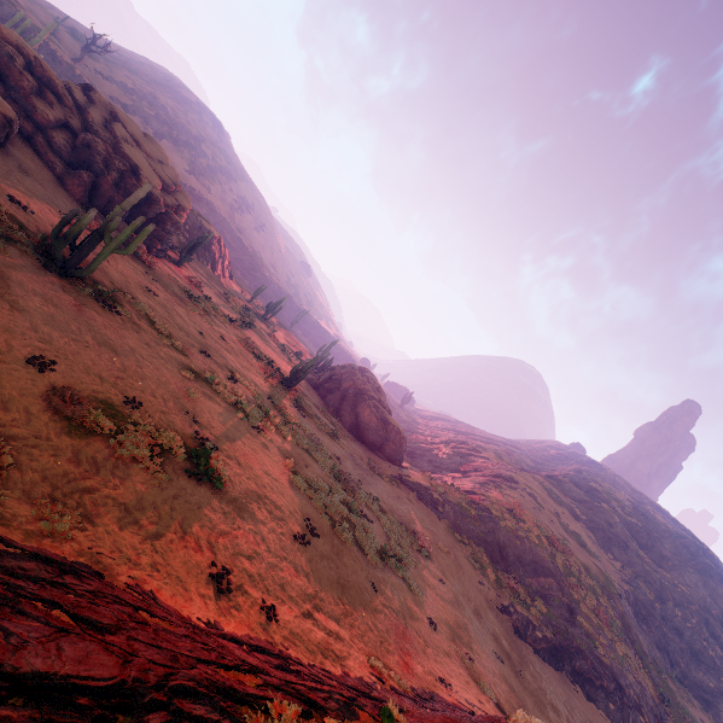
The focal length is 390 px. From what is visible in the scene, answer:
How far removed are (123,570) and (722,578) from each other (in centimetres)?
7744

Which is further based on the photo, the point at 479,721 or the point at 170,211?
the point at 170,211

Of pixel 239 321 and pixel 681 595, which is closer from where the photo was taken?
pixel 239 321

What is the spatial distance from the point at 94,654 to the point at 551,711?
23003 mm

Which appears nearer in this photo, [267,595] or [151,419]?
[267,595]

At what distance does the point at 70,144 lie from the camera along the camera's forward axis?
20350mm

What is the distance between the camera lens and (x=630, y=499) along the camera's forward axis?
66.1 meters

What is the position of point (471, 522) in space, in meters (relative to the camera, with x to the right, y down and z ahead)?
(8.58, 12.50, 29.98)

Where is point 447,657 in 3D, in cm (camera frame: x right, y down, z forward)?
(295, 1014, 1320)

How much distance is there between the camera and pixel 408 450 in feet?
182

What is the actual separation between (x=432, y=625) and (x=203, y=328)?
56.7 feet

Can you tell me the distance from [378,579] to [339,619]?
4326 millimetres

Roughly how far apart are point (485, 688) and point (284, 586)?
9704 mm

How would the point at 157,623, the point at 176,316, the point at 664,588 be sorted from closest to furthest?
1. the point at 157,623
2. the point at 176,316
3. the point at 664,588

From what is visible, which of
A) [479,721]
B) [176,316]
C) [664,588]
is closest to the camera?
[479,721]

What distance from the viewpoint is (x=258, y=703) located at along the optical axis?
315 cm

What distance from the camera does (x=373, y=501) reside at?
70.0 feet

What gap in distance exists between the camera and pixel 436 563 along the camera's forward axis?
71.3 feet

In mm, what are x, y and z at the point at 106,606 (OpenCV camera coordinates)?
(-2645, 2547, 4043)

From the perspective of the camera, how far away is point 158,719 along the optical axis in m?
2.61

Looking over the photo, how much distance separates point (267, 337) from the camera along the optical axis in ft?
124

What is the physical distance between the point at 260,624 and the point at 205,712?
5.02m

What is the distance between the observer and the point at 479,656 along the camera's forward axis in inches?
627
